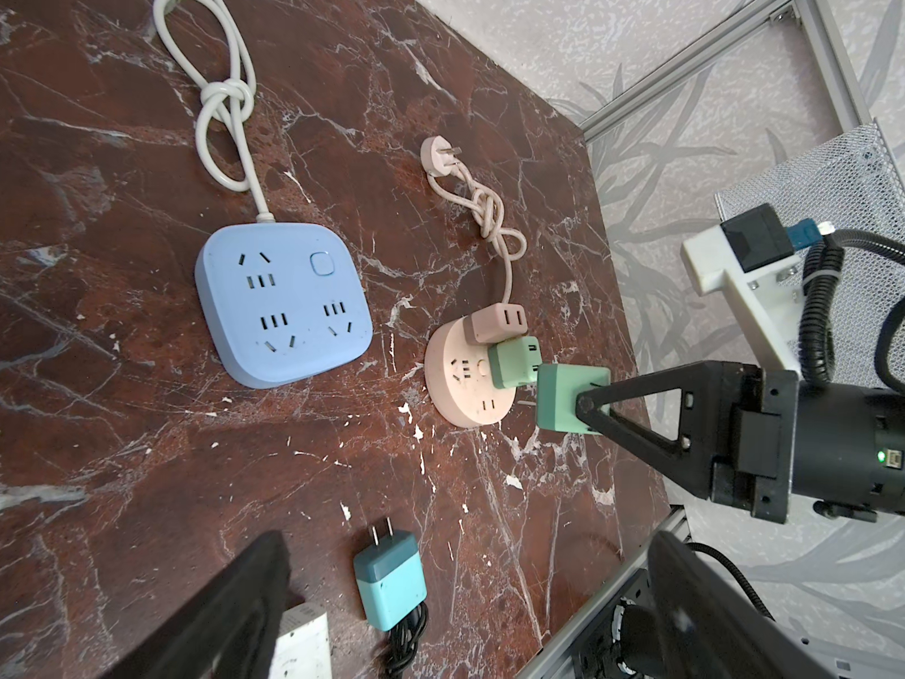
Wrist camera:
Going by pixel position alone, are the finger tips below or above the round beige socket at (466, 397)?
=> The finger tips appear below the round beige socket at (466, 397) in the picture.
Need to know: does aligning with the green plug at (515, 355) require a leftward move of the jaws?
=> no
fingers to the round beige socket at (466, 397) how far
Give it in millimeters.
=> The round beige socket at (466, 397) is 251 millimeters away.
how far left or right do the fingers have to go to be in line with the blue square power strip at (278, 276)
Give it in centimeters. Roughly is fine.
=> It's 12 centimeters left.
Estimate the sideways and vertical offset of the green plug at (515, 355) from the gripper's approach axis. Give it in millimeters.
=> To center the green plug at (515, 355) on the tool axis, the gripper moves 43 millimeters right and 84 millimeters down.
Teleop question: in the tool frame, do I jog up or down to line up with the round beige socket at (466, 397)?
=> In the tool frame, pointing straight at the round beige socket at (466, 397) requires the gripper to move down.
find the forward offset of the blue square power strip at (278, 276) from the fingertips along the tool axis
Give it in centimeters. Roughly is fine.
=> Approximately 18 centimeters.
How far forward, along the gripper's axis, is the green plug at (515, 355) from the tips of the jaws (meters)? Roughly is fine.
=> About 0.25 meters.
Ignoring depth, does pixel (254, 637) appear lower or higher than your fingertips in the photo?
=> In the photo, pixel (254, 637) appears lower than the fingertips.
